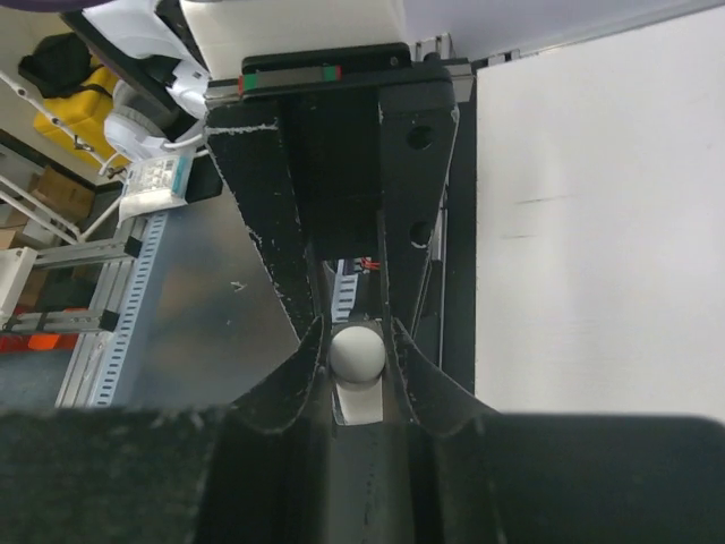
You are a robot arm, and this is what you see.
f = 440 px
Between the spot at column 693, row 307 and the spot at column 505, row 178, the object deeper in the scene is the spot at column 505, row 178.
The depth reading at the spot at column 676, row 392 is 0.352 m.
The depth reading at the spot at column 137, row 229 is 0.735 m.
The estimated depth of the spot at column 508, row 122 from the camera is 0.521 m.
